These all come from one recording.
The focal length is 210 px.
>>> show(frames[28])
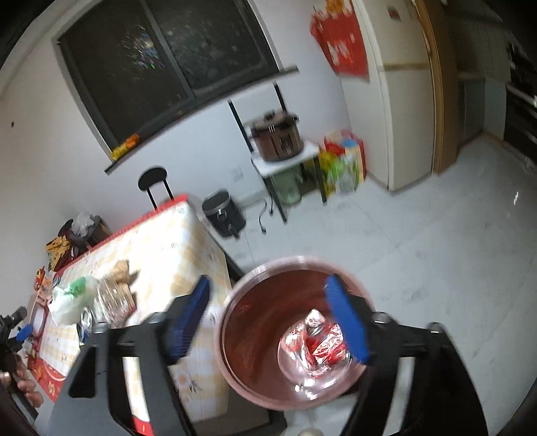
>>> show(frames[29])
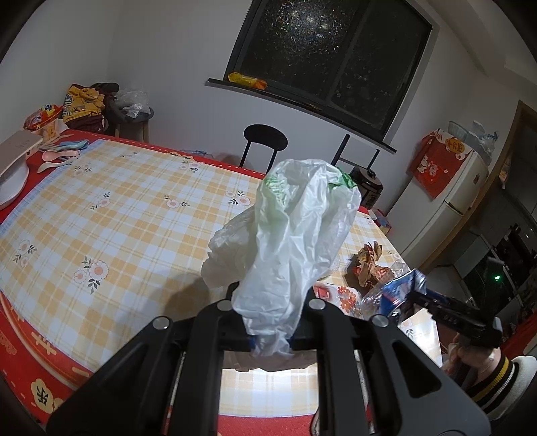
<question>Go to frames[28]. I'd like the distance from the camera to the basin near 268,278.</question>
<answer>37.3 cm</answer>
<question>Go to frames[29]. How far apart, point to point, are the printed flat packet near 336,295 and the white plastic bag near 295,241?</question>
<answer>31.3 cm</answer>
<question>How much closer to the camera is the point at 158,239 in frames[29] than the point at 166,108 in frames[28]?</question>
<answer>84.3 cm</answer>
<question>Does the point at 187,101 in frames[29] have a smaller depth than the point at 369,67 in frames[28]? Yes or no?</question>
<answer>no</answer>
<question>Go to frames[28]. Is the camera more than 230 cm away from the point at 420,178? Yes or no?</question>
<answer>no</answer>
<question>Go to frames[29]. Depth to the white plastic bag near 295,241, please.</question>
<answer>8.5 cm</answer>
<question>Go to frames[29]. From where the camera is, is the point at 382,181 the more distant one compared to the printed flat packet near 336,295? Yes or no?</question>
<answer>yes</answer>
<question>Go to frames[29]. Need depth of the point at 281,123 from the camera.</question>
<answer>129.3 cm</answer>
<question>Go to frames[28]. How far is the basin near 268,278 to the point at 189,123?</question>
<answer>125.7 cm</answer>
